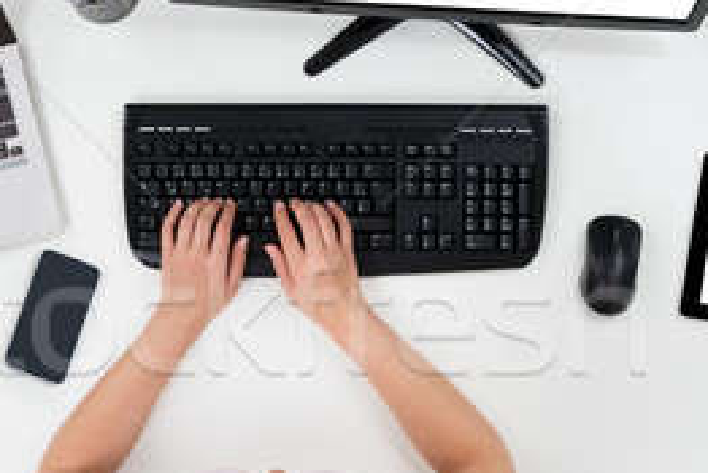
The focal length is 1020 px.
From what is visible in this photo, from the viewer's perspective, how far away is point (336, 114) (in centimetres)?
112

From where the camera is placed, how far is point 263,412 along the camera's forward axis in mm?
1094

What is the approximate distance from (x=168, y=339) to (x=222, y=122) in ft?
0.79

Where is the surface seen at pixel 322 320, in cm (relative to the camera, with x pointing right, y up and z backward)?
(-3, -9, -110)

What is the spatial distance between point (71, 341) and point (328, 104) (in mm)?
384

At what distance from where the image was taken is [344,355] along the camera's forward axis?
1106 millimetres

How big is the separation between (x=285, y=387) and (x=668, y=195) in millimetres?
467

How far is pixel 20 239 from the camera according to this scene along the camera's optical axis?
42.9 inches

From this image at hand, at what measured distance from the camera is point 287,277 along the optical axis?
3.60ft

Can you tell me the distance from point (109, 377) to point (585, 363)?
1.68 feet

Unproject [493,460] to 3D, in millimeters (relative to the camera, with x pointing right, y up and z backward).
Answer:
(144, -235, -1065)

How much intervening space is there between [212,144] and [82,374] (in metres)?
0.29

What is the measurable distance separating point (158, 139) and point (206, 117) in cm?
6

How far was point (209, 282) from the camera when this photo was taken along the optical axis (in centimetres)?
108

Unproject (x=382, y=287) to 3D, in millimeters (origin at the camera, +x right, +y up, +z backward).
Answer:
(30, -57, -1122)

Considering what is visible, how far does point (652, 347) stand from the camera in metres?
1.12

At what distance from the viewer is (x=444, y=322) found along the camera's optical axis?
1118 mm

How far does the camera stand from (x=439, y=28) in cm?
117
